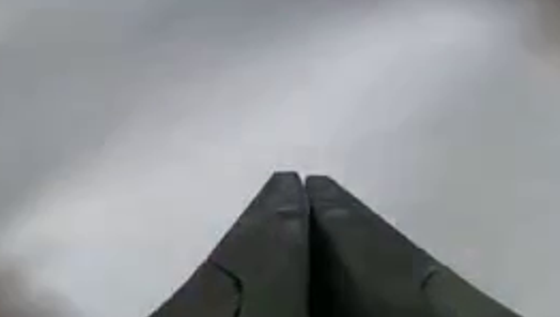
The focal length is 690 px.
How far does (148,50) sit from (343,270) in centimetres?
10.7

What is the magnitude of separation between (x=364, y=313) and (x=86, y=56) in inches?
4.69

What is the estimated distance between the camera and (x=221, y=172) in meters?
0.179

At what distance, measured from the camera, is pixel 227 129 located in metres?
0.178

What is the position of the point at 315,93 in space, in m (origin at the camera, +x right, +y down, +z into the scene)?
(0.009, -0.017, 0.180)

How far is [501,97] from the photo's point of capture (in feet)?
0.639

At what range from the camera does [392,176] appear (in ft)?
0.617

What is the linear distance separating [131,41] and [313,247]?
0.102 metres

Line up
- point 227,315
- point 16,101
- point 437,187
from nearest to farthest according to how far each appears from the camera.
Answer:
point 227,315 → point 16,101 → point 437,187

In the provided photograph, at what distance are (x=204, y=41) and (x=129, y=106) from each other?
0.025m

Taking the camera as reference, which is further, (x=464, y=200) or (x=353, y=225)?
(x=464, y=200)

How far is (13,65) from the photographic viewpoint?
0.168m

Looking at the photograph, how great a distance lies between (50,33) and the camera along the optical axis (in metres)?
0.168

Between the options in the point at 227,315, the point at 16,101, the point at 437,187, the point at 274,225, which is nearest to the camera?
the point at 227,315

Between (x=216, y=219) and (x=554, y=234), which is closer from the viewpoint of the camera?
(x=216, y=219)

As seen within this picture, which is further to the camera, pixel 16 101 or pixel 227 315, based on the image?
pixel 16 101

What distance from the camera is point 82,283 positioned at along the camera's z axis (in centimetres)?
17.8

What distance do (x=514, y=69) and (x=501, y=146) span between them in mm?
22

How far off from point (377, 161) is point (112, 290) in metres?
0.076

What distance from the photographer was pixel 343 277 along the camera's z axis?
0.081m

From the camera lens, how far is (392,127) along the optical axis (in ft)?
0.610

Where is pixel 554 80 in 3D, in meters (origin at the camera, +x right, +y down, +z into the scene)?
(0.077, -0.022, 0.198)

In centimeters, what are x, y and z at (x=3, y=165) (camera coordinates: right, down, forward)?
(-7.0, 0.2, 17.2)
